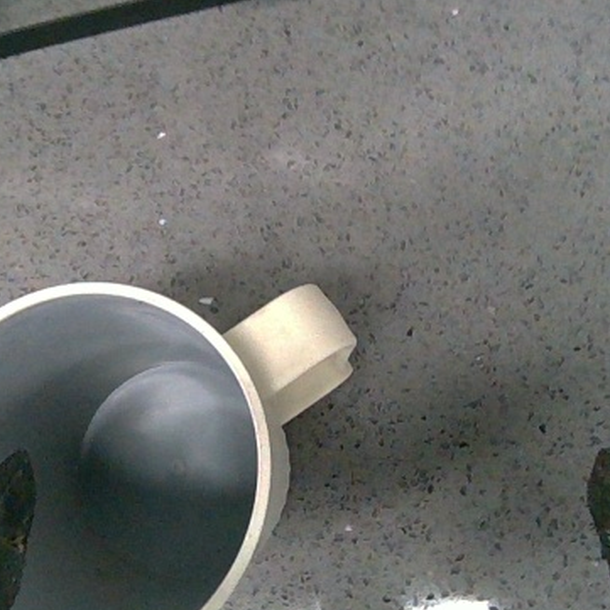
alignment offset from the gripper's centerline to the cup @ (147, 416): 4.2 cm to the left, then 8.0 cm down.
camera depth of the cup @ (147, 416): 23.8 cm.
